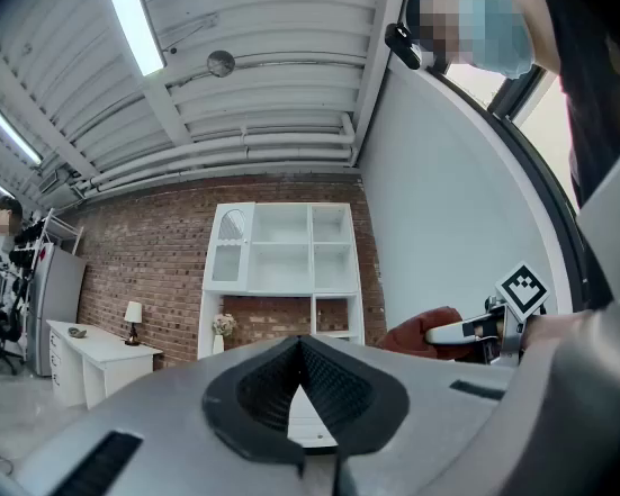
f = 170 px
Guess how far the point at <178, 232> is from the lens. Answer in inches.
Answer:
Roughly 56.5 in.
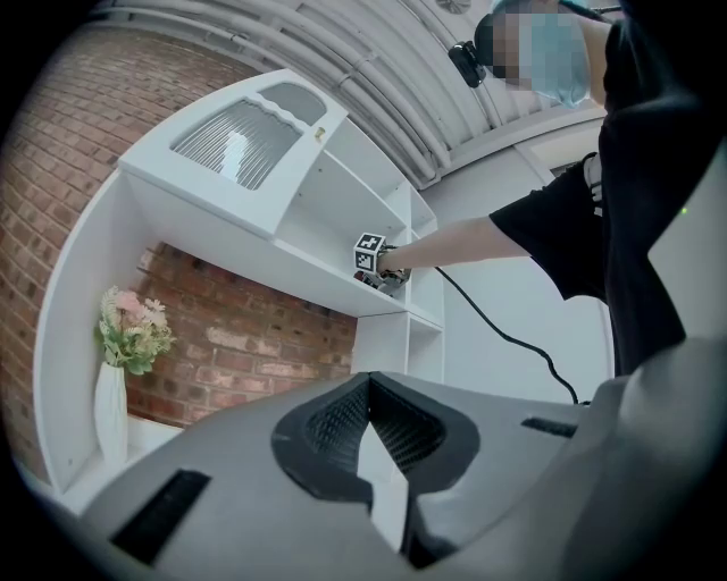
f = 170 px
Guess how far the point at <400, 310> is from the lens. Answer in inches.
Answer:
Roughly 20.2 in.
